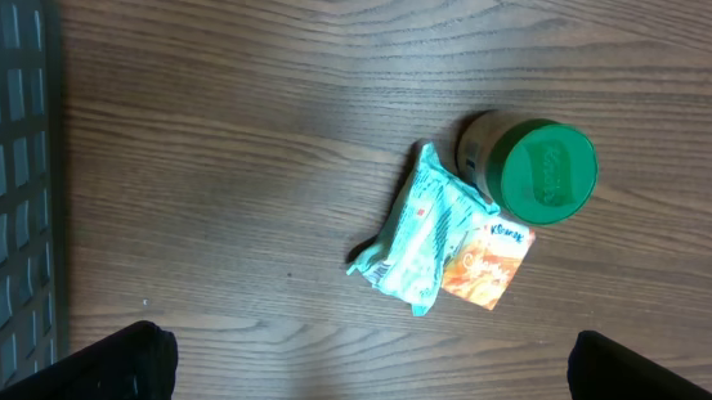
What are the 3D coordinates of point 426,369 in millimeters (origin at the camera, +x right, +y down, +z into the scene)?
(67, 160, 392)

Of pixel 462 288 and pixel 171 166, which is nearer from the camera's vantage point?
pixel 171 166

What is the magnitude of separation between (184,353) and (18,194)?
7.47 inches

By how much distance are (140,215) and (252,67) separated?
142 mm

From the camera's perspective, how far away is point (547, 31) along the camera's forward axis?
310 millimetres

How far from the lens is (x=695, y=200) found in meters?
0.366

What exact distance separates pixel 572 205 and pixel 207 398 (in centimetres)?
34.3

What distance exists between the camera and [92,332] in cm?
34.8

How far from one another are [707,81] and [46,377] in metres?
0.451

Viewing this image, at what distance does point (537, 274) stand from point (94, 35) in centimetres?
39.4

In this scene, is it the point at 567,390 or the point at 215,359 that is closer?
the point at 215,359

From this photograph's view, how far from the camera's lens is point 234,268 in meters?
0.343

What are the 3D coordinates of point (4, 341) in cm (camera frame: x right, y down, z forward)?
(-19.1, 7.7, 23.2)

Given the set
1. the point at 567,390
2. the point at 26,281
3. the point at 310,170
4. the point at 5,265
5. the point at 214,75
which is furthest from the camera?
the point at 567,390

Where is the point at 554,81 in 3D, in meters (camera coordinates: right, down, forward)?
(0.156, -0.093, 0.322)

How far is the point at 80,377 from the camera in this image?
70 millimetres

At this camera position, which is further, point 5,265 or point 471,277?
point 471,277

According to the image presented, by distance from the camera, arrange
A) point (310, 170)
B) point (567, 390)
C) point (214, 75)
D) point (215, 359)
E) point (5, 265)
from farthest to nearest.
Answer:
1. point (567, 390)
2. point (215, 359)
3. point (310, 170)
4. point (214, 75)
5. point (5, 265)

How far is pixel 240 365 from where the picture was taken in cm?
37.1

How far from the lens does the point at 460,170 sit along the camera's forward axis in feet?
1.059

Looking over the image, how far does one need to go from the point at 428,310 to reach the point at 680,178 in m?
0.253

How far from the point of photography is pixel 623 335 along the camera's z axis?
40.3 centimetres

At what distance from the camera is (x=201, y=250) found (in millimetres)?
336
